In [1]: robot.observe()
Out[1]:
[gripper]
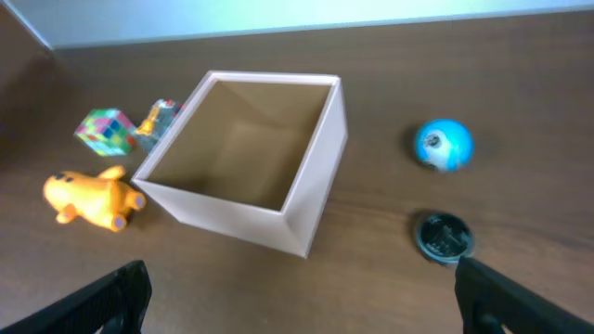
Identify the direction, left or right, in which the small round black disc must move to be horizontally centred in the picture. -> left
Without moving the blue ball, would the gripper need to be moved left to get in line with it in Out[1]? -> no
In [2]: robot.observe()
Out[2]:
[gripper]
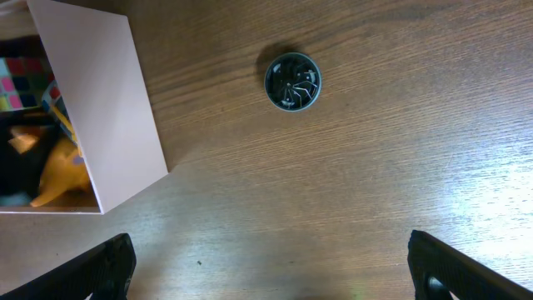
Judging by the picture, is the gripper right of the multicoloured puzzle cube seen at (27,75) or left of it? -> right
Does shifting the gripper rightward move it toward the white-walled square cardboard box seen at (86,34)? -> no
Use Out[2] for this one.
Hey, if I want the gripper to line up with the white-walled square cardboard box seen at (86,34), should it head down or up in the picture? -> up
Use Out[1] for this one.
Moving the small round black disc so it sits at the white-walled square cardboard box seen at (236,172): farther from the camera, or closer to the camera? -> farther
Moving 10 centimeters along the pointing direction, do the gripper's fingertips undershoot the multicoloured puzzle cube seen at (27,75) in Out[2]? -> yes
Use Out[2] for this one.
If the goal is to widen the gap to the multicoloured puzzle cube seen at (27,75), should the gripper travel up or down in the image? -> down
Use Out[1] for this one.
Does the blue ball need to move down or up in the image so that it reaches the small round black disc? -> down
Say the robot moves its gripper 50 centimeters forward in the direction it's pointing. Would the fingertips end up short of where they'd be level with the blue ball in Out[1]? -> no
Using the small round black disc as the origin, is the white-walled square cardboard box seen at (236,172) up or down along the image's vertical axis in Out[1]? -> up
